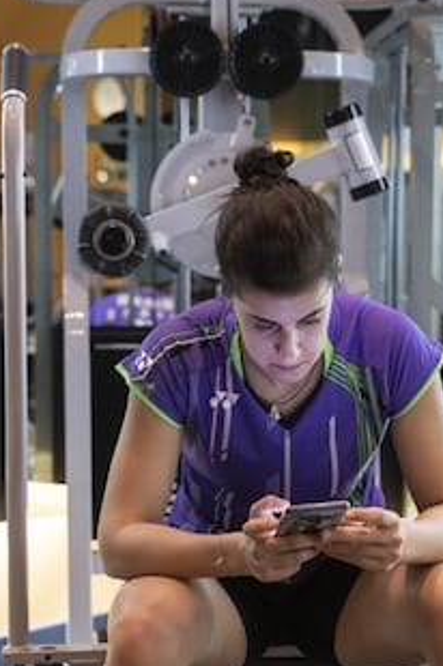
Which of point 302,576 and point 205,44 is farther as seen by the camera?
point 205,44

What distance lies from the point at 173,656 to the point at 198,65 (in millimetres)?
1211

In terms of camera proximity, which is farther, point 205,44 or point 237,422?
point 205,44

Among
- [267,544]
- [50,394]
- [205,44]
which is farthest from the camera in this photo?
[50,394]

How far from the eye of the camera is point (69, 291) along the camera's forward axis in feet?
8.83

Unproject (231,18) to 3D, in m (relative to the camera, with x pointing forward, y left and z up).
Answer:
(2.75, -0.02, 0.60)

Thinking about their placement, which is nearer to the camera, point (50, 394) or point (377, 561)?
point (377, 561)

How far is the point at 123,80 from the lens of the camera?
17.5 feet

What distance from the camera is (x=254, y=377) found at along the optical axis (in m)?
2.08

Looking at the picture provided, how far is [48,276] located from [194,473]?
286cm

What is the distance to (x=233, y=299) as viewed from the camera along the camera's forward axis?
1.97 m

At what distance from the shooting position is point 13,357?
231 cm

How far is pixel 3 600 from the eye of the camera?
383 cm

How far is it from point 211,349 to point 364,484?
325mm

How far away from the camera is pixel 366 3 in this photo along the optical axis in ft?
10.5

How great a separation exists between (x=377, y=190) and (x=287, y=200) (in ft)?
2.43

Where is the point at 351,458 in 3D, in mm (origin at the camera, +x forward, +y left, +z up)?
(2088, -192, -185)

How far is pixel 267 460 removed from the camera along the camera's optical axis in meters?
2.07

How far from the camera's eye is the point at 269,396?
2.08 metres

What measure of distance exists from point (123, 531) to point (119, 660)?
19 cm

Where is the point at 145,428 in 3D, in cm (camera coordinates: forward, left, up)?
(206, 11, -14)

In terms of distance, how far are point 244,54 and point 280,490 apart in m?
0.97

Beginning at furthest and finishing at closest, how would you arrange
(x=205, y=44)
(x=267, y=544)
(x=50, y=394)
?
1. (x=50, y=394)
2. (x=205, y=44)
3. (x=267, y=544)
